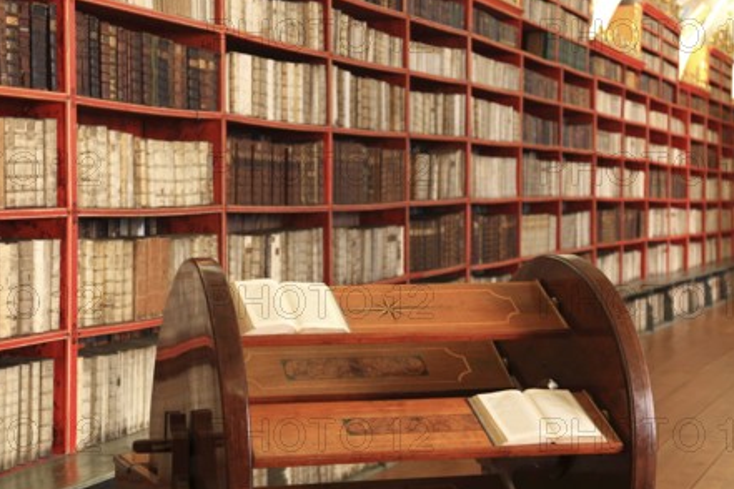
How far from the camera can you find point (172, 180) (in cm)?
442

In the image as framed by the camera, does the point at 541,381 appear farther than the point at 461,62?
No

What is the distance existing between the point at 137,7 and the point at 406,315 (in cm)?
198

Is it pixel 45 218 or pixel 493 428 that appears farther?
pixel 45 218

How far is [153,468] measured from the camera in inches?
103

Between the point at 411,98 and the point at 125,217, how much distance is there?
2369 millimetres

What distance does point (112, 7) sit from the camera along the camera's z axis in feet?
13.3

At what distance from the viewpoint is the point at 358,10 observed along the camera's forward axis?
19.7 feet

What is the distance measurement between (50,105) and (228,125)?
56.5 inches

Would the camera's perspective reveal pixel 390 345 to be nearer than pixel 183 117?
Yes

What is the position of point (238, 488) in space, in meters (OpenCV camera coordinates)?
(-0.23, 0.44, 2.15)

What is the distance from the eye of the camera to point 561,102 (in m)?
9.11

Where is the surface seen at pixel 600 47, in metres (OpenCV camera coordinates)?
(1.99, -1.69, 10.05)

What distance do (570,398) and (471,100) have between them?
4825 millimetres

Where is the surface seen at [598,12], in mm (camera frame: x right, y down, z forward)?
(2133, -2140, 10820)

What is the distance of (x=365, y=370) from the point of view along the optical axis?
280 centimetres

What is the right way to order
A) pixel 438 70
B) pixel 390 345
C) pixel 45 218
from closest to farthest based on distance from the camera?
pixel 390 345 < pixel 45 218 < pixel 438 70

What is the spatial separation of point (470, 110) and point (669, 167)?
6035 millimetres

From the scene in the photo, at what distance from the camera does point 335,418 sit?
249 cm

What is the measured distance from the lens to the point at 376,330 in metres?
2.63

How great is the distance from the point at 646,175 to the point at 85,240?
8.64 meters

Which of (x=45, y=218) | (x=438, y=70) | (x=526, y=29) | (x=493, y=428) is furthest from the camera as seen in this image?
(x=526, y=29)

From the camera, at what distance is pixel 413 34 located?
690cm
